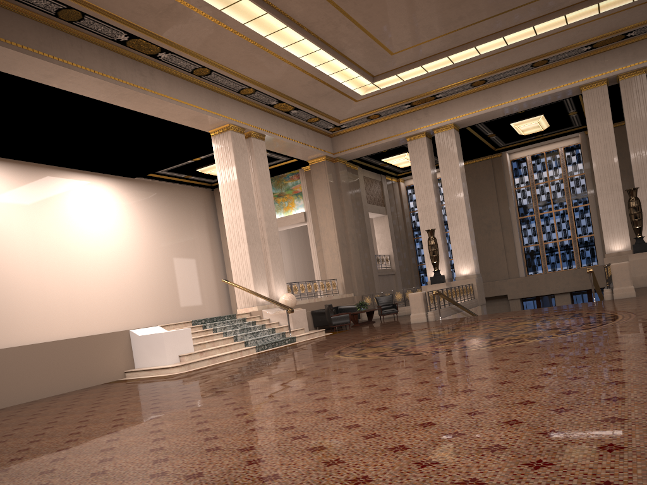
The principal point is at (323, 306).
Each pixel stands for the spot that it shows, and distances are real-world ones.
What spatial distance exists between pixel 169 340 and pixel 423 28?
33.0 feet

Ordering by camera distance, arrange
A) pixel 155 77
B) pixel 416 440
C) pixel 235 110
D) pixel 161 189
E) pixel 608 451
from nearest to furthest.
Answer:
pixel 608 451
pixel 416 440
pixel 155 77
pixel 235 110
pixel 161 189

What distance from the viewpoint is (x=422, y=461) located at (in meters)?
3.01

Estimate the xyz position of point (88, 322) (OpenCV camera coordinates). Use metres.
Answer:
(-7.43, 0.51, 17.58)

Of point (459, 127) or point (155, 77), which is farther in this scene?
point (459, 127)

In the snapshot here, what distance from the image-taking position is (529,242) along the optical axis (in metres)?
25.3

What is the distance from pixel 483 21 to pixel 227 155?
303 inches

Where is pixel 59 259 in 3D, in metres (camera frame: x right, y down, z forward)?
(-8.05, -1.44, 16.99)

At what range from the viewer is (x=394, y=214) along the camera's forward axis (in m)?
26.5

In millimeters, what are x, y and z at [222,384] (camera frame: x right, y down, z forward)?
(-1431, 1100, 7857)

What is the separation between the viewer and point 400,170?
26.1 metres

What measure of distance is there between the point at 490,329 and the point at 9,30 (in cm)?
1032

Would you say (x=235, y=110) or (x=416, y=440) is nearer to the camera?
(x=416, y=440)

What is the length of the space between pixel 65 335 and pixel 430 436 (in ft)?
51.8

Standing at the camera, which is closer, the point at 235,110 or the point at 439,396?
the point at 439,396

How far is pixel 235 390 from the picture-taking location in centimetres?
699

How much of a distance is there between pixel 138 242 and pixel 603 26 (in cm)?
1598

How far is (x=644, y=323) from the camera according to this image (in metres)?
7.53

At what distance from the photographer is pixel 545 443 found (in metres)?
3.00

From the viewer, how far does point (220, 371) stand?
9.84 m

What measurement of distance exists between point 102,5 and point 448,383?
405 inches

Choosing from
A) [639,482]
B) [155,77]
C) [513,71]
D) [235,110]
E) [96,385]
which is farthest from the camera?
[513,71]

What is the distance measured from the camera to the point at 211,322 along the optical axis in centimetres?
1455
